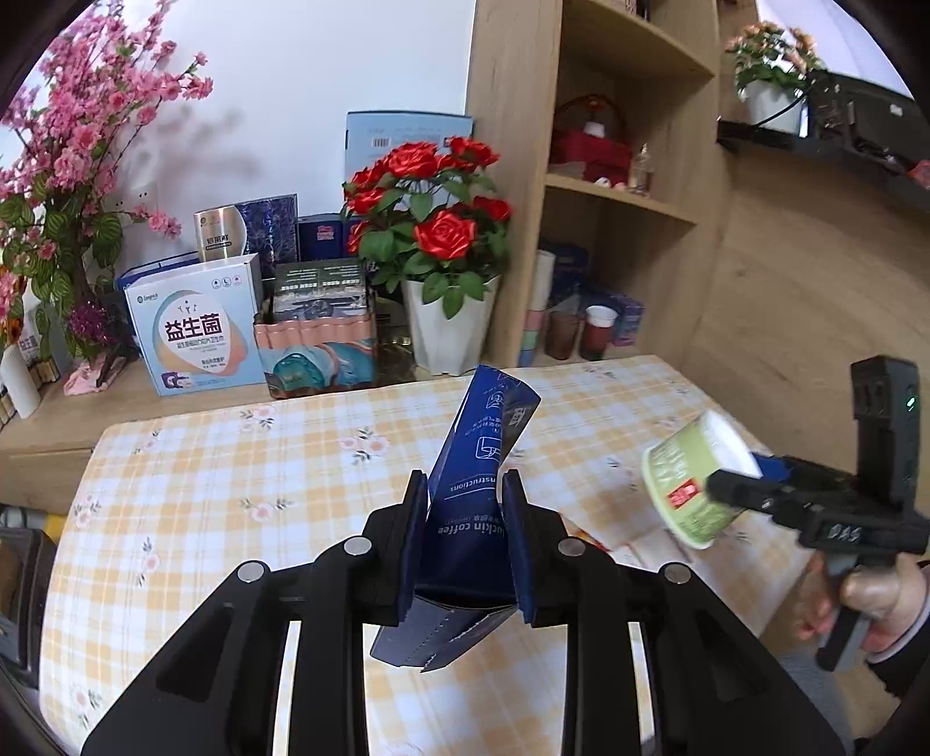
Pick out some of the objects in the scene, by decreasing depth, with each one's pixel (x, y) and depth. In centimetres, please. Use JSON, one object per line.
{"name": "red basket", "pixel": [609, 159], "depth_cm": 64.2}
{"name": "clear glass bottle", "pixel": [641, 171], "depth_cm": 58.7}
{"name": "light blue box", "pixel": [370, 136], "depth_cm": 58.4}
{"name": "dark blue patterned box", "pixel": [266, 228], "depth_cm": 55.5}
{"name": "light blue box", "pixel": [193, 324], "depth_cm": 49.4}
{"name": "red rose potted plant", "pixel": [432, 225], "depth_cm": 44.9}

